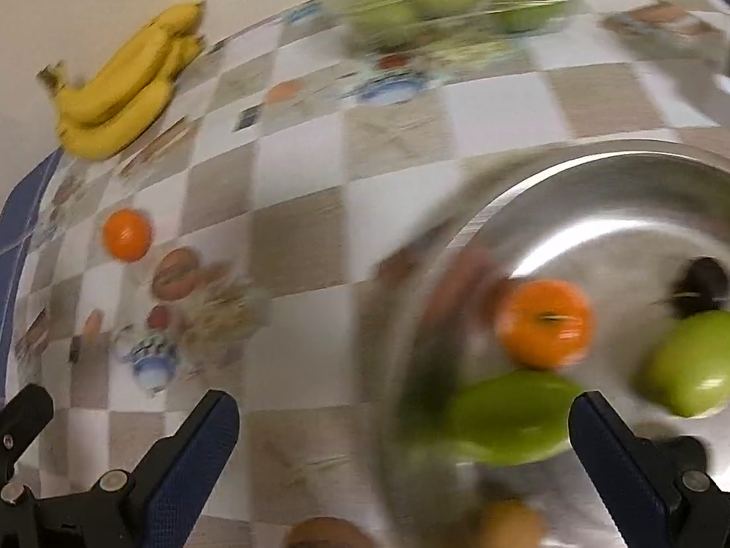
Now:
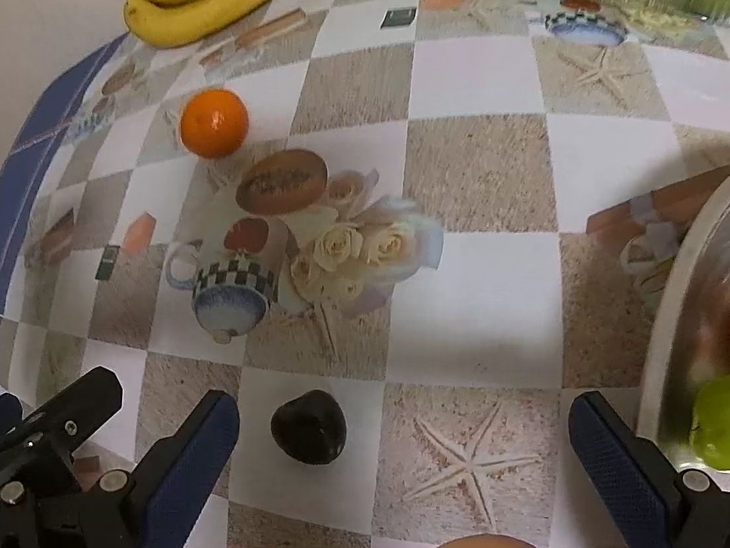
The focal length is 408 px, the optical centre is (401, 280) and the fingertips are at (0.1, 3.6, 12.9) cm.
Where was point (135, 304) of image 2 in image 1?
[96, 378]
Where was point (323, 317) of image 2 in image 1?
[207, 371]
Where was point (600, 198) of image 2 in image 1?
[386, 246]
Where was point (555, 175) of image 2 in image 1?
[350, 235]
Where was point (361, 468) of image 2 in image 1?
[238, 474]
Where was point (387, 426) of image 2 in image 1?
[250, 442]
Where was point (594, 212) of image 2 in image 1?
[380, 260]
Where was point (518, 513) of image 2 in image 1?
[341, 500]
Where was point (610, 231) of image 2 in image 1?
[391, 273]
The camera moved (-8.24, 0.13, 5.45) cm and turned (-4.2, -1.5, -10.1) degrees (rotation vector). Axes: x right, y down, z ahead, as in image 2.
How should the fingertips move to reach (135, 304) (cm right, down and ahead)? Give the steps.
In image 1: (96, 378)
Lens distortion: too large to triangulate
Estimated depth ≈ 19.7 cm
Right of the camera ≈ -15.2 cm
Down from the camera ≈ 1.4 cm
Offset = (right, down, depth) - fingertips = (-15.2, 1.4, 19.7) - (0.1, 3.6, 12.9) = (-15.3, -2.2, 6.8) cm
Would the fingertips close on that exact spot? no
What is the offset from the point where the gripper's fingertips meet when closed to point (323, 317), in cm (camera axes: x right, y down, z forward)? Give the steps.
In image 1: (207, 371)
Lens distortion: too large to triangulate
Estimated depth ≈ 16.7 cm
Right of the camera = (x - centre x) * depth / focal length = (323 - 401) * 16.7 / 408 = -3.2 cm
Down from the camera = (y - centre y) * depth / focal length = (317 - 280) * 16.7 / 408 = 1.5 cm
Offset = (right, down, depth) - fingertips = (-3.2, 1.5, 16.7) - (0.1, 3.6, 12.9) = (-3.3, -2.1, 3.8) cm
Would the fingertips close on that exact spot? no
